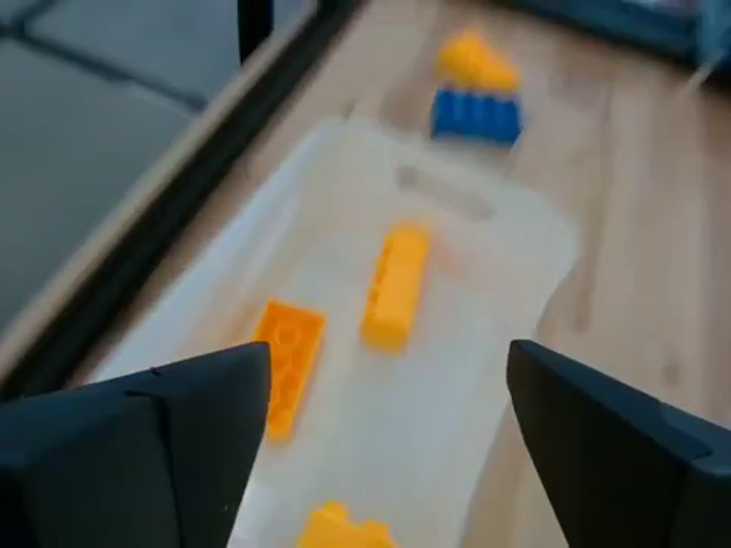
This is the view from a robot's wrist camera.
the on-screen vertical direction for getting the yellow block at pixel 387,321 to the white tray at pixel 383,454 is down
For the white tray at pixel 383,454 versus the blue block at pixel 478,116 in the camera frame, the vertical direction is down.
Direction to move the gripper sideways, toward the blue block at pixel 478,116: right.
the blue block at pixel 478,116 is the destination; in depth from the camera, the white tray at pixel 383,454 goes farther
